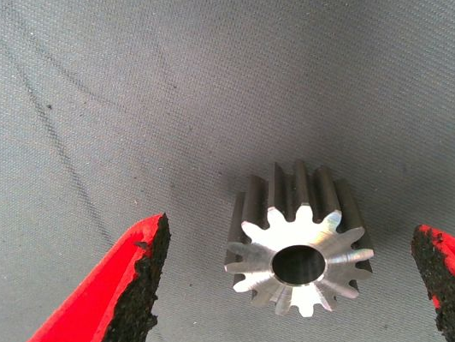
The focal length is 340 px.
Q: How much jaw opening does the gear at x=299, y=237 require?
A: The estimated width of the gear at x=299, y=237 is 4.0 cm.
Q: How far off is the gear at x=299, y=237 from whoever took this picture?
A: Along the camera's viewing axis, the gear at x=299, y=237 is 8.8 cm out.
